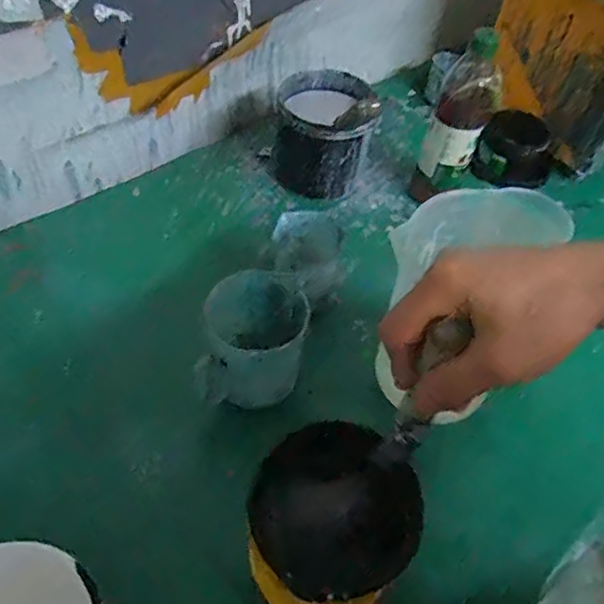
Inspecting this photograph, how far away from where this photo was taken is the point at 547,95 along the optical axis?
0.876 m

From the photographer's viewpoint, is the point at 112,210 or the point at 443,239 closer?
the point at 443,239

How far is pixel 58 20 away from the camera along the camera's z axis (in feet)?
2.033

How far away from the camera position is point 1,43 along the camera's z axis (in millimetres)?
600

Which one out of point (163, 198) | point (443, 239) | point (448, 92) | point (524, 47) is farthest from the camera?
point (524, 47)

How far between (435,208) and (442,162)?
24.2 centimetres

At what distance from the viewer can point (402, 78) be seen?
0.979 metres

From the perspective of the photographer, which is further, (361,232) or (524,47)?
(524,47)

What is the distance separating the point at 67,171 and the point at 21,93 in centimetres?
11.8

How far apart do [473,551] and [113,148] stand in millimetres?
630

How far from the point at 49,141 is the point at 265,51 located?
315 millimetres

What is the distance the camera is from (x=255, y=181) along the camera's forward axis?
0.788 metres

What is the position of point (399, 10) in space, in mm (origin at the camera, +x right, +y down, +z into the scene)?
(150, -449, 910)

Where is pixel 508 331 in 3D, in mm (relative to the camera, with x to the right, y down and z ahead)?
(105, 15, 300)

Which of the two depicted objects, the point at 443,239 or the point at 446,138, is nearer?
the point at 443,239

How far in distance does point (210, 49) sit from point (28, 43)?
22.7 cm

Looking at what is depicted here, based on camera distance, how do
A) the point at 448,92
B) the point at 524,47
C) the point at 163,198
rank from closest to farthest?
the point at 448,92 → the point at 163,198 → the point at 524,47

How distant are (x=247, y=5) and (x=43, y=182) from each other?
33.9 centimetres

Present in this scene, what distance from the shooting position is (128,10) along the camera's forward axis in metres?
0.658

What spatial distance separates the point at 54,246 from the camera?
2.303 feet

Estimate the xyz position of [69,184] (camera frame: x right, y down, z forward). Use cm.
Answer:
(-29.5, -14.9, 75.5)

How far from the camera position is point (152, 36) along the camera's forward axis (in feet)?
2.286

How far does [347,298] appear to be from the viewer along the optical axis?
655 mm
